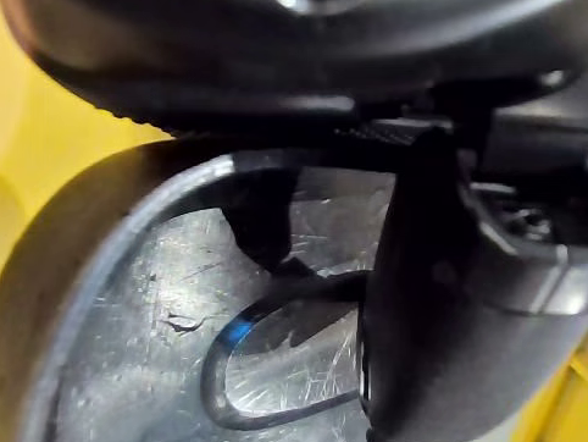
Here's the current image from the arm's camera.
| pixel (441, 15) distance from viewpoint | 40mm |
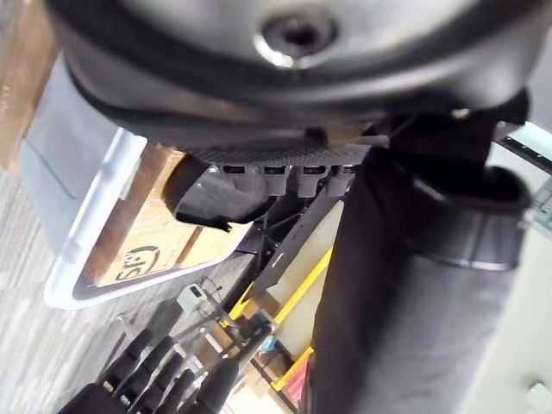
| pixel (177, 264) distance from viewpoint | 570mm |
